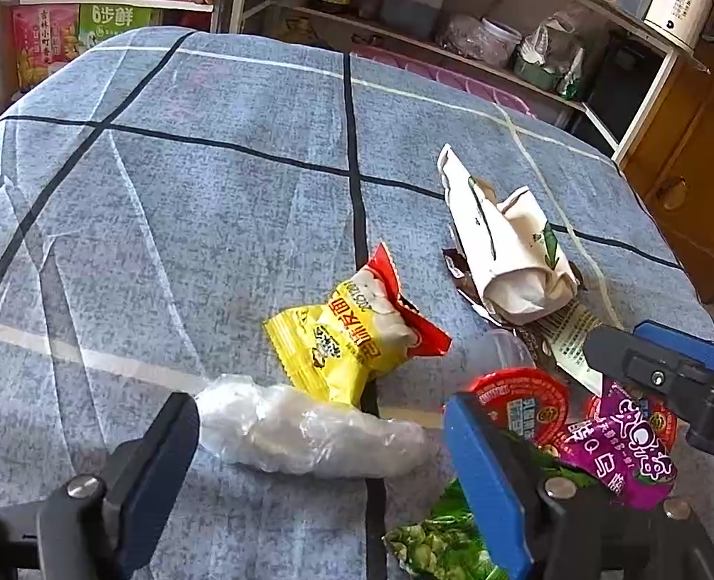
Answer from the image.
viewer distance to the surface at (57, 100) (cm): 23.3
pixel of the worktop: (184, 194)
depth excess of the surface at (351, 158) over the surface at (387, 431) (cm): 14.3
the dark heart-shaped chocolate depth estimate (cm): no dark heart-shaped chocolate in view
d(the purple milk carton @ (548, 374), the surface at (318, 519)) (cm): purple milk carton not visible
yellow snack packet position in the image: (351, 340)
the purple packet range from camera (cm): 13.1
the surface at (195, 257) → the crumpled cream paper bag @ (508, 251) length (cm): 13.0
